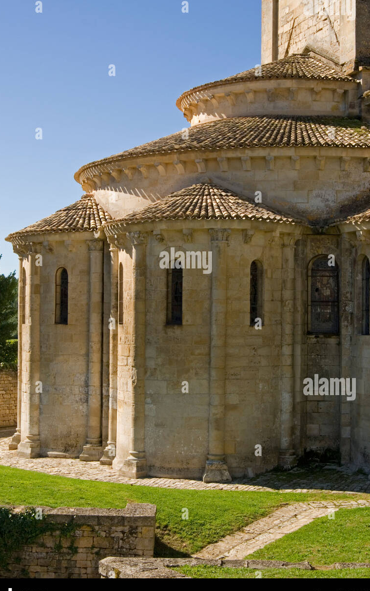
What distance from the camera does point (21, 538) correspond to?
46.3ft

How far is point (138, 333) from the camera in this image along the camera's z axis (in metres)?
19.6

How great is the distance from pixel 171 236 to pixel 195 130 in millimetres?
5144

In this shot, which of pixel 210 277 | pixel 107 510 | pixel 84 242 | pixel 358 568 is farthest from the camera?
pixel 84 242

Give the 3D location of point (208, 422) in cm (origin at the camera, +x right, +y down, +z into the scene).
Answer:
(62, 331, 1887)

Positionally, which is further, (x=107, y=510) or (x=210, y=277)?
(x=210, y=277)

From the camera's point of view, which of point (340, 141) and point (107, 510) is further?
point (340, 141)

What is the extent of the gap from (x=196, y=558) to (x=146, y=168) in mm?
11888

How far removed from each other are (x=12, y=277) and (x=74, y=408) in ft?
54.3

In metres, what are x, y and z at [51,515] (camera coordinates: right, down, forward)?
(-2.60, 4.29, 14.16)

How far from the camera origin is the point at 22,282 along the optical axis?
24330mm

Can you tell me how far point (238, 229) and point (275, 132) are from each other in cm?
371

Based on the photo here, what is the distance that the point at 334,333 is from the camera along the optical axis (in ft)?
66.8

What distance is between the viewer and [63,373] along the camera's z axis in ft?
74.6

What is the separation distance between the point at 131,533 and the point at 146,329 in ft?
21.9

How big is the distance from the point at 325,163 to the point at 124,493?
10.3 m

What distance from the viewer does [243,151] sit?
20.0 metres

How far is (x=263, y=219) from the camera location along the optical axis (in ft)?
61.5

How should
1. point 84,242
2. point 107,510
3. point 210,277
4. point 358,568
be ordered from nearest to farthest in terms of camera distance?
point 358,568, point 107,510, point 210,277, point 84,242

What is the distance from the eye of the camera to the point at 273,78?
2268 cm

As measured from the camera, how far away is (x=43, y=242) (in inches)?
900

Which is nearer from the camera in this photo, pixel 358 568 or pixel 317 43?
pixel 358 568

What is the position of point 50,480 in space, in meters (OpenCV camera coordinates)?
(-3.43, 4.72, 18.54)
